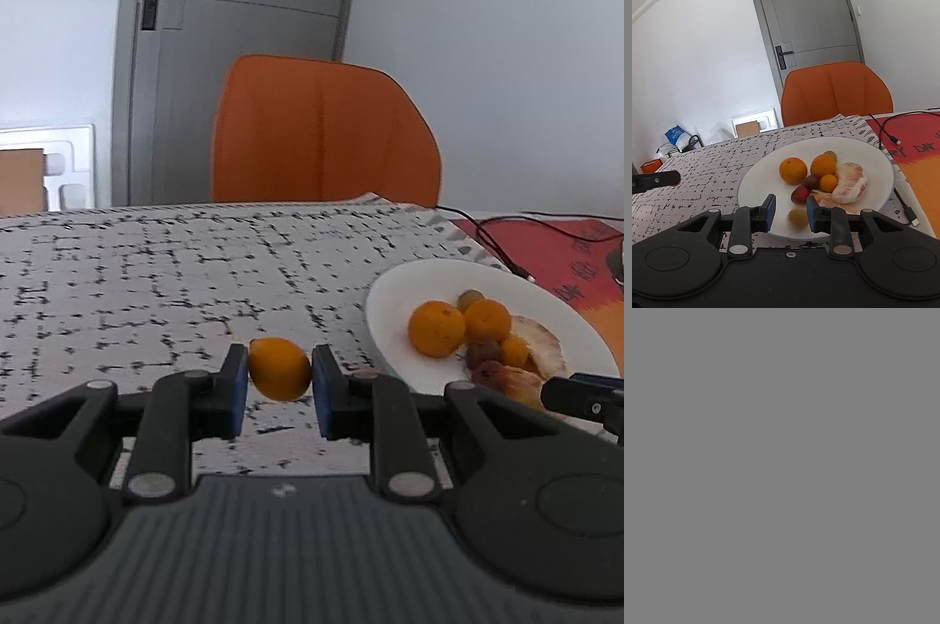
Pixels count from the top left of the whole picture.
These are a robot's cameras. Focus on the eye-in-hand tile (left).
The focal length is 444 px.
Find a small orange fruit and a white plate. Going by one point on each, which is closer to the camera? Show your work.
Small orange fruit: pixel (280, 369), depth ≈ 13.1 cm
White plate: pixel (397, 297), depth ≈ 32.2 cm
Comparison: 13.1 < 32.2
Closer: small orange fruit
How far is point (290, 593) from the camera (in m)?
0.04
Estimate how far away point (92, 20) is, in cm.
128.5
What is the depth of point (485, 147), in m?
1.06
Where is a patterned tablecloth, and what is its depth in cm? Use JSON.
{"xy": [62, 306], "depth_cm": 29.4}
